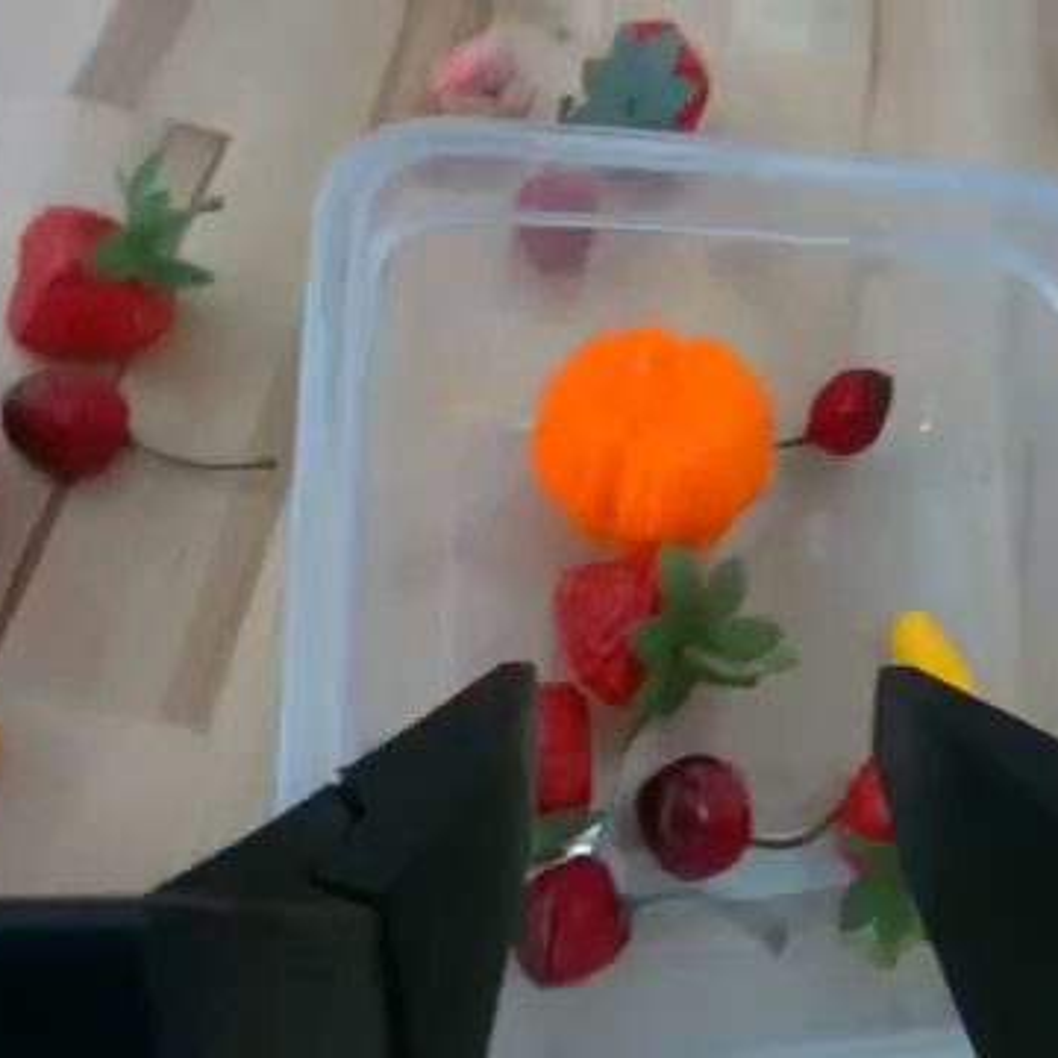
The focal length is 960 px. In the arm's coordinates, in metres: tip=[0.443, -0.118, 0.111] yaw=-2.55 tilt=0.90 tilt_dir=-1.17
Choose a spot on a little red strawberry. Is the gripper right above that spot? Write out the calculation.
Little red strawberry: pixel (565, 739)
Spot straight below the gripper: (580, 847)
Error right in the image ≈ -0.005 m
Error up in the image ≈ 0.016 m
Image right, in the arm's axes = (cos(yaw), sin(yaw)) = (cos(-2.55), sin(-2.55)) = (-0.830, -0.558)
Image up, in the arm's axes = (-sin(yaw), cos(yaw)) = (0.558, -0.830)
Move = error right × image right + error up × image up = -0.005 × (-0.830, -0.558) + 0.016 × (0.558, -0.830) = (0.013, -0.010) m
Target = tip + move = (0.443, -0.118) + (0.013, -0.010) = (0.456, -0.128) m
Distance to move = √(0.013² + (-0.010)²) = 0.016 m
Lined up (within 0.02 m)? 0.016 < 0.02, so yes
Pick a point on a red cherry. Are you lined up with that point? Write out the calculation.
Red cherry: pixel (695, 803)
Spot straight below the gripper: (580, 847)
Error right in the image ≈ 0.021 m
Error up in the image ≈ 0.009 m
Image right, in the arm's axes = (cos(yaw), sin(yaw)) = (cos(-2.55), sin(-2.55)) = (-0.830, -0.558)
Image up, in the arm's axes = (-sin(yaw), cos(yaw)) = (0.558, -0.830)
Move = error right × image right + error up × image up = 0.021 × (-0.830, -0.558) + 0.009 × (0.558, -0.830) = (-0.012, -0.019) m
Target = tip + move = (0.443, -0.118) + (-0.012, -0.019) = (0.431, -0.137) m
Distance to move = √((-0.012)² + (-0.019)²) = 0.022 m
Lined up (within 0.02 m)? 0.022 ≥ 0.02, so no
